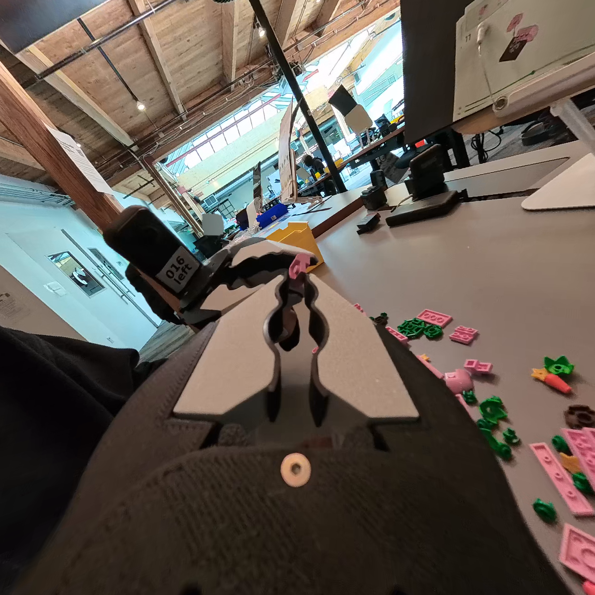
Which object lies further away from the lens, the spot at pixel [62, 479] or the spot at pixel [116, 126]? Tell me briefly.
The spot at pixel [116, 126] is the farther one.
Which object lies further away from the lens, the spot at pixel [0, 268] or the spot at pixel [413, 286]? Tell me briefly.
The spot at pixel [0, 268] is the farther one.
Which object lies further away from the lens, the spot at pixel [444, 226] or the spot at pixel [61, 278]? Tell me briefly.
The spot at pixel [61, 278] is the farther one.
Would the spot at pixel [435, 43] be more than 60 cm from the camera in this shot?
no
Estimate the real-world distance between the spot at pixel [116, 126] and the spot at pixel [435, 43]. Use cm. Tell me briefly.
About 580.6 cm apart.
